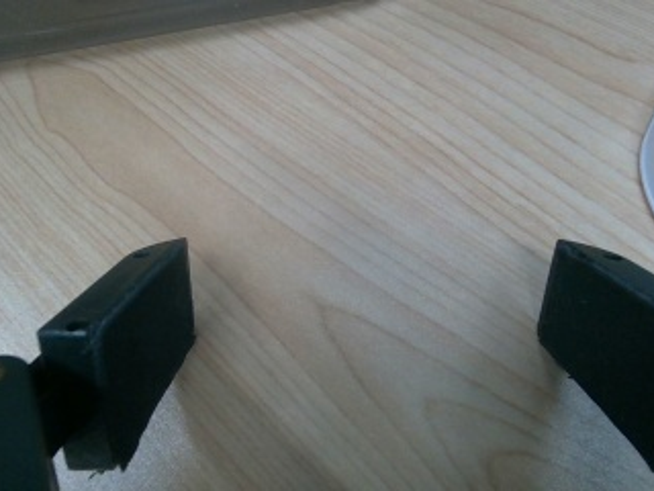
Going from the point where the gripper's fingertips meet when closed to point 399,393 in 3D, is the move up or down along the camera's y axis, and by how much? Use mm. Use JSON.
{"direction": "down", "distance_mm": 25}

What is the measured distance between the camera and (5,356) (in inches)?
2.40

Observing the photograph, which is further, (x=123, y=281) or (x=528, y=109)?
(x=528, y=109)

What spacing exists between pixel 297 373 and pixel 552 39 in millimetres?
136

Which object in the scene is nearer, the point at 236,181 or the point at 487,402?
the point at 487,402

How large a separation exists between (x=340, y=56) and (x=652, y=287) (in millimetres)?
112

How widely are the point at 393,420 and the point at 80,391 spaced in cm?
6.0

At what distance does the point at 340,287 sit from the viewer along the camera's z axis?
10.6cm

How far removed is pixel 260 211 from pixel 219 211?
0.035 feet

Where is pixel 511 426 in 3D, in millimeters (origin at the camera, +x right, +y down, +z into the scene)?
(38, 37, 92)

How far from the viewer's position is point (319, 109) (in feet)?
0.437

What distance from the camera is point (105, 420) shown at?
0.202 feet

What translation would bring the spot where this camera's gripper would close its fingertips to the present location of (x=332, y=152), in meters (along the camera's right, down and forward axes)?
(-0.006, -0.033, 0.013)

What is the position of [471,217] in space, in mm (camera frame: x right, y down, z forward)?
(37, -7, 115)

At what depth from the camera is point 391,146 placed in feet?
0.415

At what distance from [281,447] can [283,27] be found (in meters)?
0.130

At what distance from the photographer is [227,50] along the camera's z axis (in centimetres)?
14.5

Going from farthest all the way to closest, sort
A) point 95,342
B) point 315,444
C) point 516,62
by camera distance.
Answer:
point 516,62 → point 315,444 → point 95,342

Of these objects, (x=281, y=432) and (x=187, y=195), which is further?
(x=187, y=195)

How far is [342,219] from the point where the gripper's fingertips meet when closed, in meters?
0.014

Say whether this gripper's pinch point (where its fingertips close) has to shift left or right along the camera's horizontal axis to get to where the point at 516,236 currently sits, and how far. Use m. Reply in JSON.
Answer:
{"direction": "right", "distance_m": 0.040}

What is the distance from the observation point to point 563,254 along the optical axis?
82mm

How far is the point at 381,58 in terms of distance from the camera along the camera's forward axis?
0.471ft

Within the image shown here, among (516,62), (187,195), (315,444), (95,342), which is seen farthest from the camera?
(516,62)

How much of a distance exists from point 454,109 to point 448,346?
0.072 metres

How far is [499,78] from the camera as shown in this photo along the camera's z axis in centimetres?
13.9

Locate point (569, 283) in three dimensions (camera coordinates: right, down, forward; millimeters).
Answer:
(44, 7, 81)
